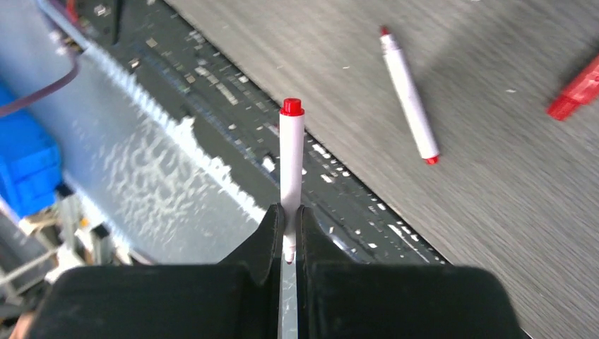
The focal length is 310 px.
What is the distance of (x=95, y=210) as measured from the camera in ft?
1.963

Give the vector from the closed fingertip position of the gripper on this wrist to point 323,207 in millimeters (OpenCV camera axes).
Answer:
(27, 12, 117)

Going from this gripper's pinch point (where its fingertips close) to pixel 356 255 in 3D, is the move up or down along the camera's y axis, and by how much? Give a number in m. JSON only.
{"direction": "down", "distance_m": 0.054}

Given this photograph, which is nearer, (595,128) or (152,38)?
(595,128)

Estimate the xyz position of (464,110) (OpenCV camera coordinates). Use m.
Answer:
(0.096, -0.036, 0.172)

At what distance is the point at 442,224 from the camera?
212mm

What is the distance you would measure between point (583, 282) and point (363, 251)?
14.1 cm

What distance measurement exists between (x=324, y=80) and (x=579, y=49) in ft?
0.430

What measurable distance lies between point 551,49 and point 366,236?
170mm

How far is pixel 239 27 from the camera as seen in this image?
0.750 feet

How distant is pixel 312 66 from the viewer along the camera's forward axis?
211mm

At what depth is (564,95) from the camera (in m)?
0.140

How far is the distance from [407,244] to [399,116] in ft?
0.334

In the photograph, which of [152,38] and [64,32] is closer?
[152,38]

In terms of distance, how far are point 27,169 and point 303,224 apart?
61.5 cm

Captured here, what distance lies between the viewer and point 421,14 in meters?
0.162

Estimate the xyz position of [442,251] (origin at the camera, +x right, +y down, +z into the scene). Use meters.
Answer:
(0.107, 0.057, 0.222)

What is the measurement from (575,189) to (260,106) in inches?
8.27

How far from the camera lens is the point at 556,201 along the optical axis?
168mm

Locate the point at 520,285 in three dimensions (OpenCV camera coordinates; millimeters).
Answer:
(150, 75, 202)

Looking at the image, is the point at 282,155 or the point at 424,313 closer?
the point at 424,313

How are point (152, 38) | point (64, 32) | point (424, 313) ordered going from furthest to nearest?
point (64, 32)
point (152, 38)
point (424, 313)

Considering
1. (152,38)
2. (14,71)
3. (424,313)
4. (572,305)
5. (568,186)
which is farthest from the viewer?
(14,71)

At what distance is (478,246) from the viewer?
20.5 cm

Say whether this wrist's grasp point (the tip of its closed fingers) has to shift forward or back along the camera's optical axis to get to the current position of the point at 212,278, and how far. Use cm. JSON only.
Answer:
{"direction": "back", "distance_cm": 11.6}

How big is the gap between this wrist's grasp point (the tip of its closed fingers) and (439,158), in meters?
0.107

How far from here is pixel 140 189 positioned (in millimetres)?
443
